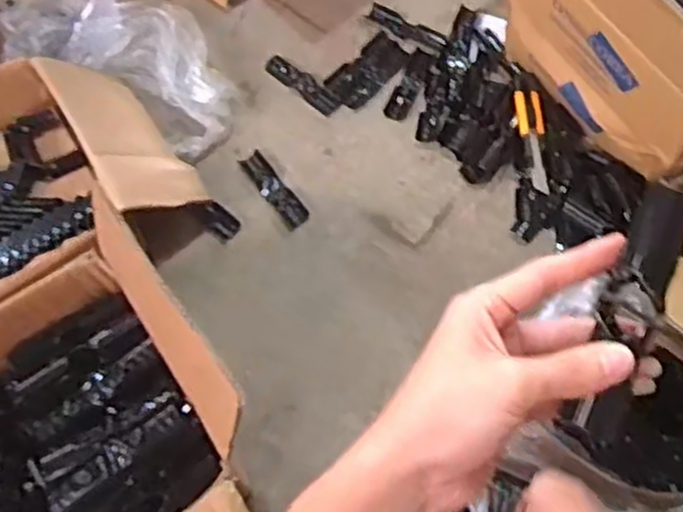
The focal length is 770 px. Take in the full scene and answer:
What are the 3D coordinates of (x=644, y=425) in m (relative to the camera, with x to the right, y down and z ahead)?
(0.330, 0.181, 0.828)

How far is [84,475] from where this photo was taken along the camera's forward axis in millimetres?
751

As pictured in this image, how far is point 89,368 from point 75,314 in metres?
0.125

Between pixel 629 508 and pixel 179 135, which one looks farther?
pixel 179 135

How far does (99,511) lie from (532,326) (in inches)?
20.15

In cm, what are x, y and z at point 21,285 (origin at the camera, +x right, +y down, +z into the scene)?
(-32.4, 2.5, 85.7)

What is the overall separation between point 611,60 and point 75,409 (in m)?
0.667

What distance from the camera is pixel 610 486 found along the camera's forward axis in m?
0.774

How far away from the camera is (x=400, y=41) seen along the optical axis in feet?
3.651

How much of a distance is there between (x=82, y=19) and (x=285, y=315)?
0.499 meters

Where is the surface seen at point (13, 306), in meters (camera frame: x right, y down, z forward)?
(-0.332, 0.046, 0.860)

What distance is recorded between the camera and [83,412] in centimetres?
80.6

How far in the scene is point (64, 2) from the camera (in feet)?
3.675

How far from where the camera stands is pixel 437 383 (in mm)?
378

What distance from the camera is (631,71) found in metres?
0.812

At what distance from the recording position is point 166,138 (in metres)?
1.072

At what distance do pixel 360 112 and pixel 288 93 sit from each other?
10.9 centimetres

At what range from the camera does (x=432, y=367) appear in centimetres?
38.5

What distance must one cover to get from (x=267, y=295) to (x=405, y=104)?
0.327 meters
